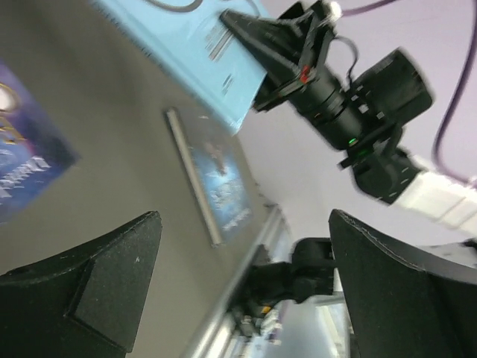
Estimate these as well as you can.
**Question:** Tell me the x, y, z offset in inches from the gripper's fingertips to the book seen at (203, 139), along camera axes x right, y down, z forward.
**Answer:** (-2.6, -3.3, 13.0)

